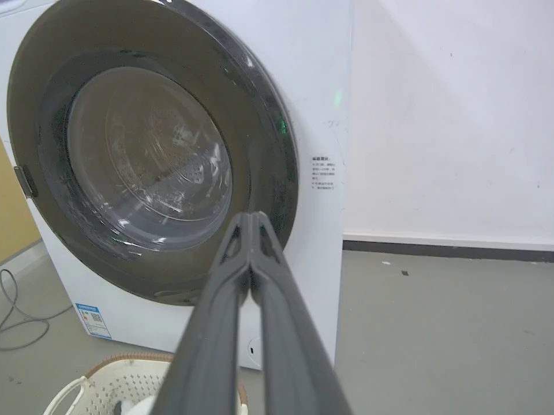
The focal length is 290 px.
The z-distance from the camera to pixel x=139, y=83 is 15.3 inches.
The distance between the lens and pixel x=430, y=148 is 32.5 inches.
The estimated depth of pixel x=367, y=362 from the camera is 25.3 inches.
